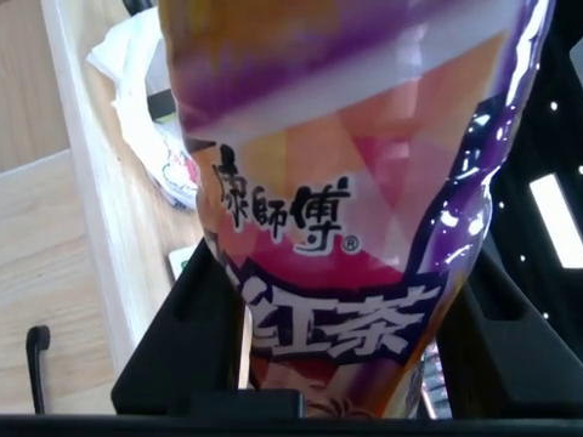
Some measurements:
**From this vantage point, how far off is pixel (95, 43)? Report lengths in cm. A rough figure will do. Digits only.**
49

**Say the depth of pixel (548, 374). Report lengths in cm. A rough figure will do. Digits only.**
7

**Let me check the distance from pixel (381, 189) to pixel (548, 374). Report lengths in cm. A rough figure will do. Digits only.**
4

**How far does the camera sit from pixel (231, 396)? Report lengths in cm. A rough figure will do. Digits only.**
6

**Along the viewing direction, how far away is pixel (162, 253)? Report lengths in cm. A rough figure will do. Digits only.**
47

